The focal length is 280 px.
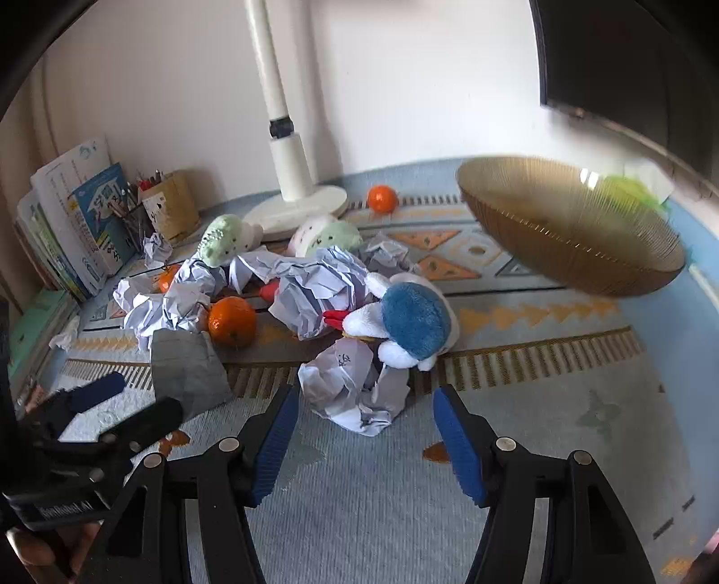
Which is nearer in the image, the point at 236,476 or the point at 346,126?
the point at 236,476

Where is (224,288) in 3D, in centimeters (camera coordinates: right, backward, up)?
(-14.6, -26.7, 3.2)

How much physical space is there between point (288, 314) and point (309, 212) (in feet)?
0.74

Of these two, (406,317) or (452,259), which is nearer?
(406,317)

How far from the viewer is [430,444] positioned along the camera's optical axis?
0.459ft

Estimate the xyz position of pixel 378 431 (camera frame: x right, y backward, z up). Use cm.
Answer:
(0.9, -14.6, -6.3)

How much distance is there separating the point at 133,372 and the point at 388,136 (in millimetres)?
470

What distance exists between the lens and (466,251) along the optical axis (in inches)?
10.31

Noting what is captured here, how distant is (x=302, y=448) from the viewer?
14.8 centimetres

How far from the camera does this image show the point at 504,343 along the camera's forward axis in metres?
0.18

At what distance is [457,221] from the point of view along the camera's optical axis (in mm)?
308

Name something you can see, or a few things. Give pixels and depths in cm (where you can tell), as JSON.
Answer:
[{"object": "blue-and-white plush", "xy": [409, 324], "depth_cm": 12.5}, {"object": "gold wire bowl", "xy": [494, 211]}, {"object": "orange", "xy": [232, 321], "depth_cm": 18.8}, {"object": "grey carton", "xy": [184, 369], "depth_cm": 15.0}]

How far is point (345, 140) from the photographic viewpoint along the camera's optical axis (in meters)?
0.38

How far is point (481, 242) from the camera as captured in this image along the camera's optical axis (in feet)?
0.89

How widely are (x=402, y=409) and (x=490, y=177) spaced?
0.29 metres

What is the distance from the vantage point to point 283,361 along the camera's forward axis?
0.20 metres

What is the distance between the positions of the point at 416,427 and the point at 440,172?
1.297 feet

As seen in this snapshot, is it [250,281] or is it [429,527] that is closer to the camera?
[429,527]
